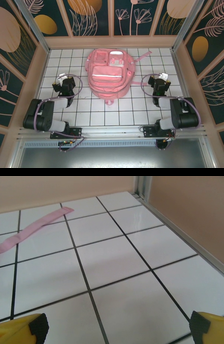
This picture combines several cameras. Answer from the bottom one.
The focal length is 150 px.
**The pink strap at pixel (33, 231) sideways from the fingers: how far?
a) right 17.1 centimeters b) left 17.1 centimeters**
b

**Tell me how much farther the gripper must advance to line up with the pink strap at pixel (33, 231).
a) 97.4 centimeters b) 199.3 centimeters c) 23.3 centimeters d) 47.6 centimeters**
c

